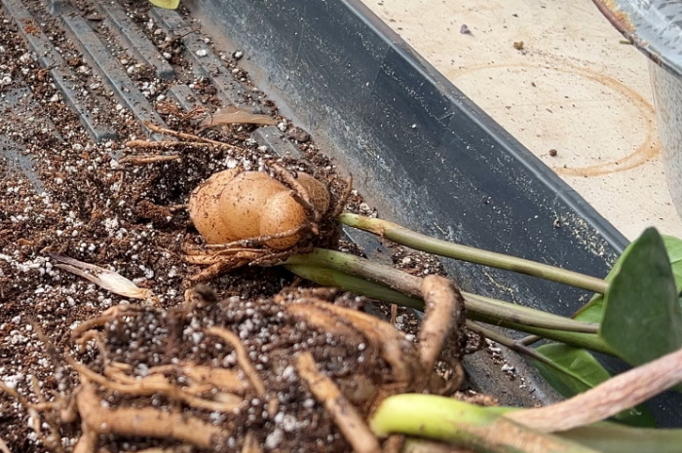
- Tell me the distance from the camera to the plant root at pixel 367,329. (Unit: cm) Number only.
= 32.5
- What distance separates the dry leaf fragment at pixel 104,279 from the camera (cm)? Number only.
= 43.7
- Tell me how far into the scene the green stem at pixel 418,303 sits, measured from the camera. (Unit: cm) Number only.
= 39.5
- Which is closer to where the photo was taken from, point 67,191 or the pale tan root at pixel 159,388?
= pale tan root at pixel 159,388
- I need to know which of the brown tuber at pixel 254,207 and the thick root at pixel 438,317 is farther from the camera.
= brown tuber
